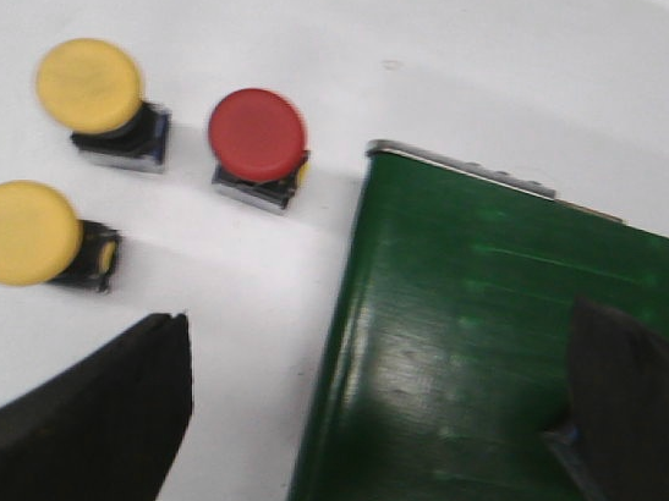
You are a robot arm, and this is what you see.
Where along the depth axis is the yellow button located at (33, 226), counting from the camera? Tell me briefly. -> I'd estimate 21.3 cm.
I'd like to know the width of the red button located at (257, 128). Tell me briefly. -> Probably around 3.7 cm.
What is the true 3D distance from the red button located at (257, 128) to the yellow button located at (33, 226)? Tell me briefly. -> Roughly 8.7 cm.
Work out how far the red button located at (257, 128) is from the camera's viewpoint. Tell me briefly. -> Roughly 23.9 cm from the viewpoint.
